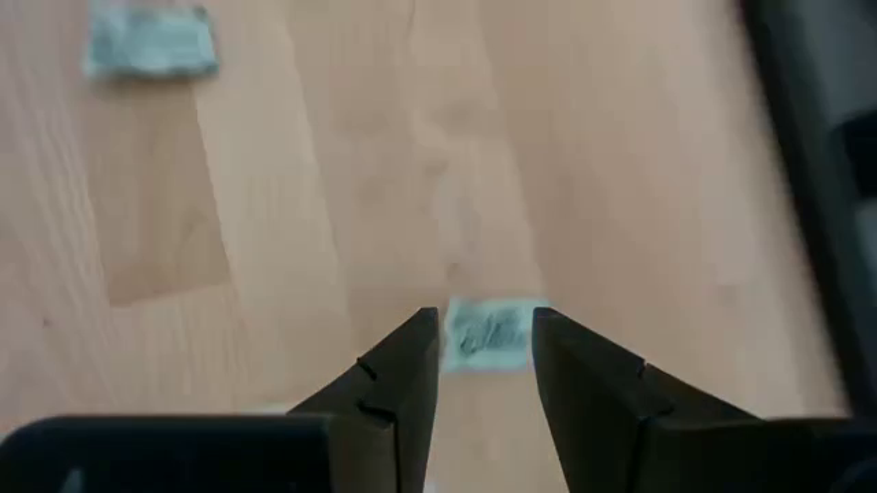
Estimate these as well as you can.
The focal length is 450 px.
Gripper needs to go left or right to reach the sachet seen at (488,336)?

I'd say right.

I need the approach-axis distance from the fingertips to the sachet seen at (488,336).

Approximately 83 millimeters.

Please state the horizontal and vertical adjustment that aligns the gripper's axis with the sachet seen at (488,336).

Move 11 millimeters to the right and 54 millimeters down.

